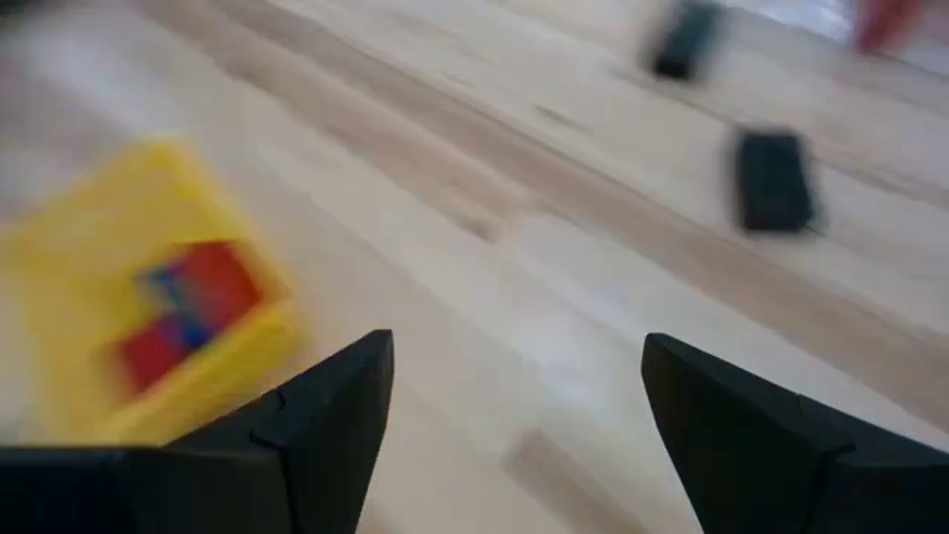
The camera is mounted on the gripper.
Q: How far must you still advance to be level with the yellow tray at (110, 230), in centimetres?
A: Approximately 17.9 cm.
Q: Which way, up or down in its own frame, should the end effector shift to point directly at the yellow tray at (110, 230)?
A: Down.
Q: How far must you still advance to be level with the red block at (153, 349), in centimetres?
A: Approximately 12.5 cm.
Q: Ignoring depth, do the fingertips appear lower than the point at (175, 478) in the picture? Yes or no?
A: No.
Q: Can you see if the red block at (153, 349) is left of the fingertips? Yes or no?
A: Yes.
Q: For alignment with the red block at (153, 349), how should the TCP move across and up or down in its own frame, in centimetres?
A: Left by 18.0 cm and down by 7.2 cm.
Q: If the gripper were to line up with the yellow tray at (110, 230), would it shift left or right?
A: Left.
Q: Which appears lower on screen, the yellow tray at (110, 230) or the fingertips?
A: The fingertips.
